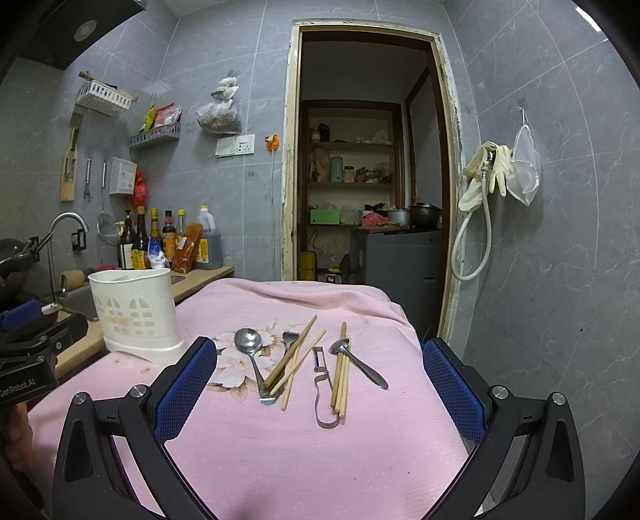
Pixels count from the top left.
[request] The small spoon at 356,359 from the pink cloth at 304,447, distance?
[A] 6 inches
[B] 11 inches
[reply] A
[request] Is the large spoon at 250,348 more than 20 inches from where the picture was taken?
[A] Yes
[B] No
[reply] B
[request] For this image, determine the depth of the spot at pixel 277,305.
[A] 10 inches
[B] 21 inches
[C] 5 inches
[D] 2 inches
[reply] B
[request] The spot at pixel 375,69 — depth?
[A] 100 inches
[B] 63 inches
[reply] B
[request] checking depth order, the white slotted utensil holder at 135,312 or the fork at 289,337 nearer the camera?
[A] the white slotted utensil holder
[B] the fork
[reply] A
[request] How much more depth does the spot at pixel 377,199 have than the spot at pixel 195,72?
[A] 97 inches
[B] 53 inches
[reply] B
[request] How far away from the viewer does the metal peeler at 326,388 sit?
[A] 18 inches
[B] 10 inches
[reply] B
